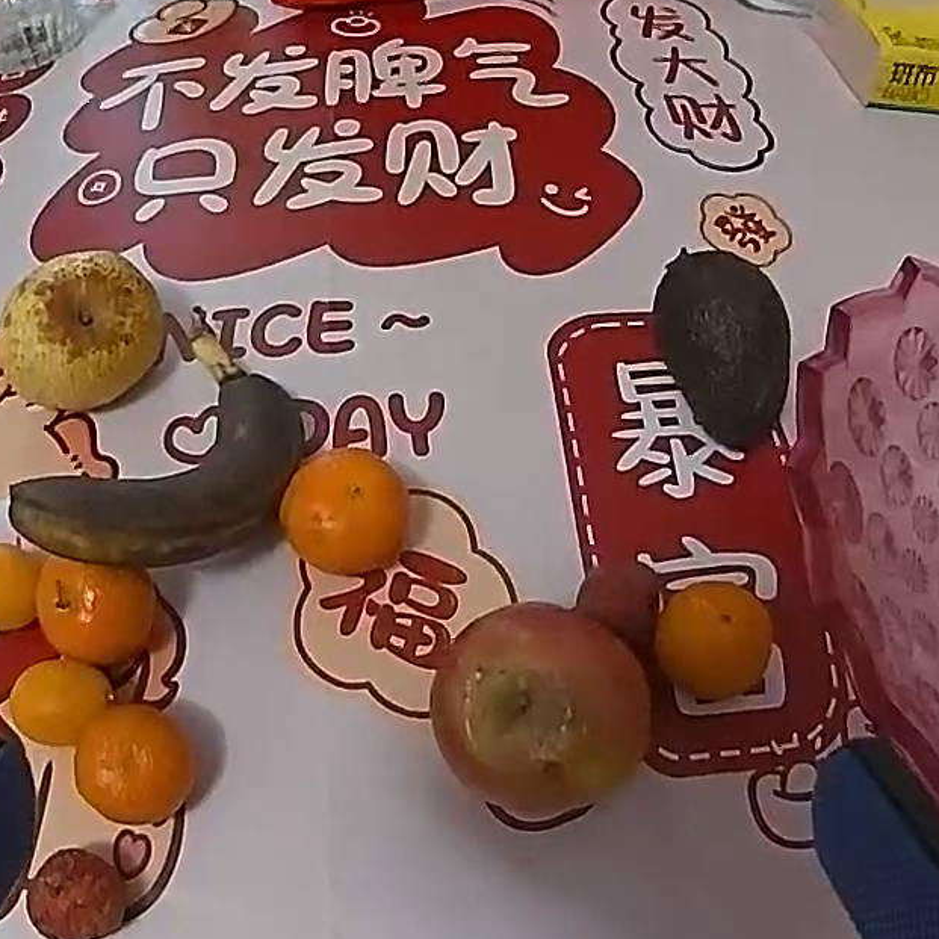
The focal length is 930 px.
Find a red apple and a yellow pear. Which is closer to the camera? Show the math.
Red apple: pixel (542, 706), depth: about 25.9 cm
Yellow pear: pixel (83, 328), depth: about 35.5 cm
Depths: 25.9 < 35.5
Answer: red apple
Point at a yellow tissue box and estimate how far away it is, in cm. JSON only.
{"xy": [927, 41], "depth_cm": 47.2}
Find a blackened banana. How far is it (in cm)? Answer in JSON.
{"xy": [164, 502], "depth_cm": 29.9}
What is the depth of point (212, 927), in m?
0.27
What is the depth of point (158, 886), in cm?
27.8
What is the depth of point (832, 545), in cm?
26.7
